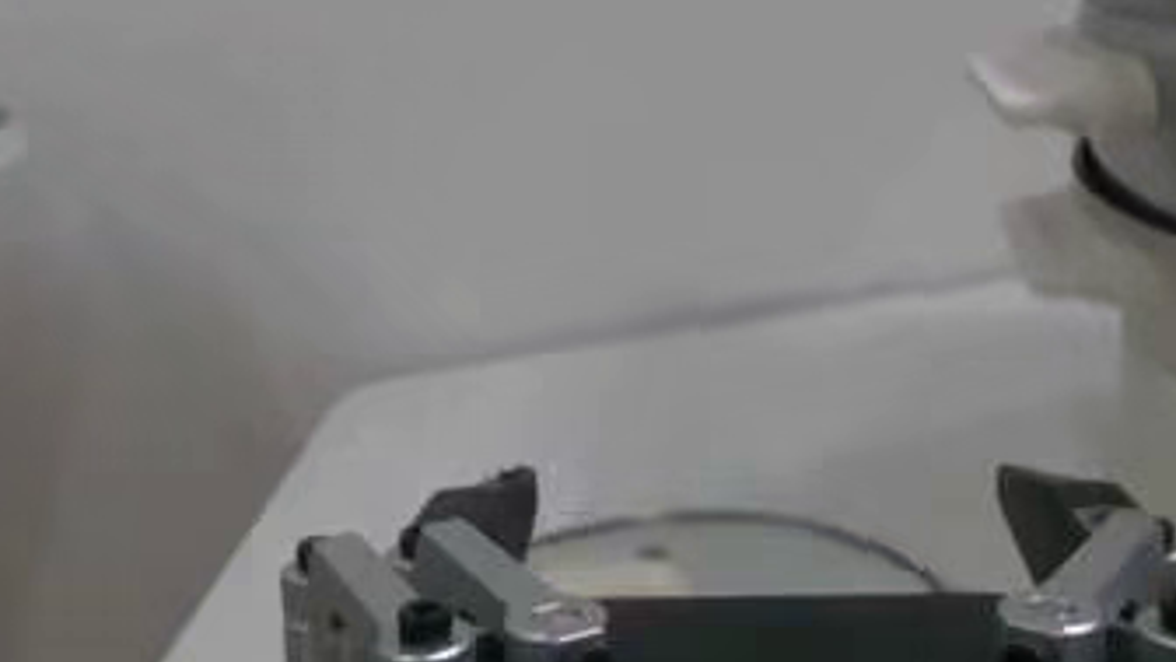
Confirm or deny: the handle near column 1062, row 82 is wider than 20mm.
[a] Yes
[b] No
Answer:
[a] Yes
